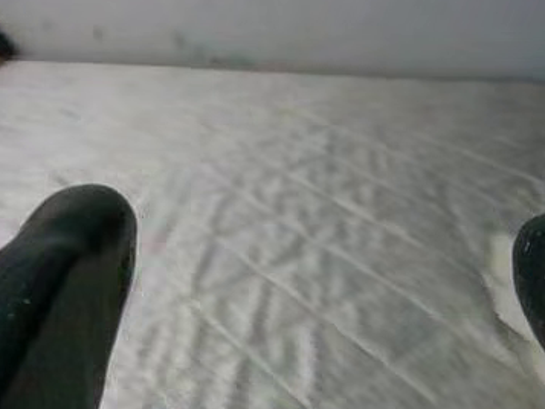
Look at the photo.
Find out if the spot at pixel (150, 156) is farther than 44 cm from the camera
yes
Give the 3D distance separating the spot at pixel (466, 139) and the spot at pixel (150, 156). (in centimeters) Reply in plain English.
From the spot at pixel (466, 139) to the spot at pixel (150, 156) it is 51.2 cm.
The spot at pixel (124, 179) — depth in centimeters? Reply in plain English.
The spot at pixel (124, 179) sits 89.4 cm from the camera.
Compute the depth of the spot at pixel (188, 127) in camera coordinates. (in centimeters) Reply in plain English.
Looking through the camera, the spot at pixel (188, 127) is about 105.5 cm away.
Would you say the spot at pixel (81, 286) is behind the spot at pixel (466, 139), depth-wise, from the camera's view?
no
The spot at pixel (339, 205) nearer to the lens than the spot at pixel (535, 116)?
yes
